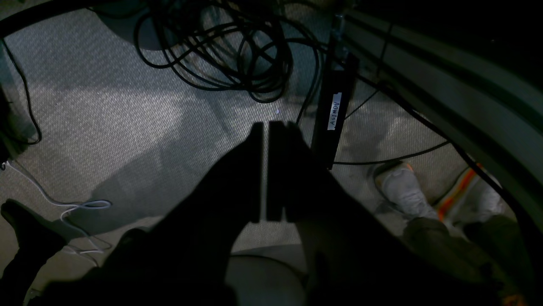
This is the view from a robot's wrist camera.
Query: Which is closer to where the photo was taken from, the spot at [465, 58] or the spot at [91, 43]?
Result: The spot at [465, 58]
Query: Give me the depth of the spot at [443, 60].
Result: 8.2 in
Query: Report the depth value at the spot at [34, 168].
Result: 32.9 in
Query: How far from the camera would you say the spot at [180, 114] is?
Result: 27.5 in
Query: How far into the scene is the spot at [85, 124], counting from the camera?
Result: 28.7 in
